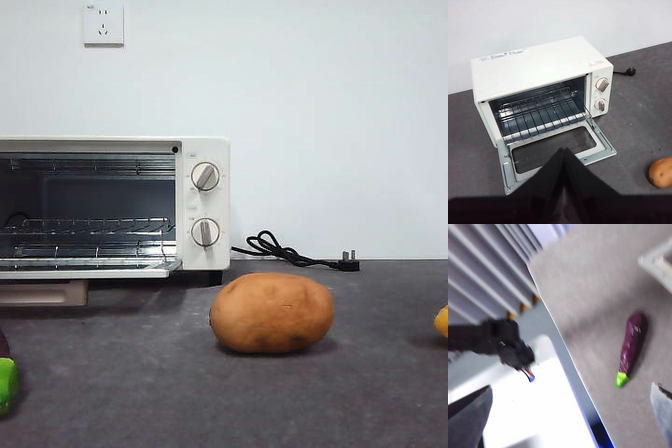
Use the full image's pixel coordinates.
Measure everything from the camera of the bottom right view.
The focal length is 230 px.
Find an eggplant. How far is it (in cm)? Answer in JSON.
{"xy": [631, 346], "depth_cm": 46.8}
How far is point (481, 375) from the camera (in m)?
0.640
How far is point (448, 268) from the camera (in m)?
1.400
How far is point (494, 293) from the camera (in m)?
1.615
